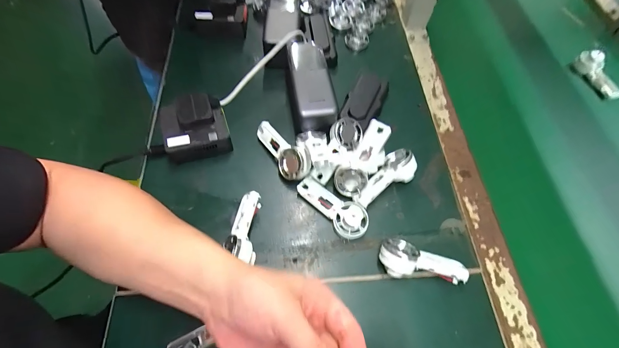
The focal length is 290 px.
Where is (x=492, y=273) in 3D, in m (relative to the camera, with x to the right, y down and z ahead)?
(0.209, 0.113, 0.328)

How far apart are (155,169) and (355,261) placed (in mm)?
274

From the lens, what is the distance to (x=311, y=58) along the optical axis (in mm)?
429

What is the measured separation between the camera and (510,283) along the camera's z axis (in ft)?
1.06

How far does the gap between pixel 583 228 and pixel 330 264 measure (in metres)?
0.37

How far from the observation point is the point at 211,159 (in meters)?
0.38

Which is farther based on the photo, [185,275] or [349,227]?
[349,227]

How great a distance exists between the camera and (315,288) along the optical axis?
24.2cm

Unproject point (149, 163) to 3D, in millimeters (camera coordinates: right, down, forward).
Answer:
(-206, -13, 369)

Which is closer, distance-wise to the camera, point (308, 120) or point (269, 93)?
point (308, 120)

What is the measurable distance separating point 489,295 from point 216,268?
290 millimetres

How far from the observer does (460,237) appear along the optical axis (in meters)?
0.35

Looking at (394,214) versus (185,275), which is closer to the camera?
(185,275)

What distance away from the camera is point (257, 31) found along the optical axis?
0.50 m

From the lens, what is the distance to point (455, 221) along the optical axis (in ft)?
1.17

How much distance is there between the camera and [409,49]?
492mm

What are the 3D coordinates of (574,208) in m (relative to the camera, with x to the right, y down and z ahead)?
(0.378, 0.049, 0.409)

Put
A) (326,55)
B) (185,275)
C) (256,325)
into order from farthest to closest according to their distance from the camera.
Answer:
(326,55) → (185,275) → (256,325)

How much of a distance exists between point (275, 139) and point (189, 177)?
120 millimetres

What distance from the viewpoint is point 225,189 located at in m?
0.36

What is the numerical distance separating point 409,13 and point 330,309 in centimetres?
50.4

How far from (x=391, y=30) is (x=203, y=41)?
33.1cm

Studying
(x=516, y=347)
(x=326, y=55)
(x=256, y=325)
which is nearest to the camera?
(x=256, y=325)
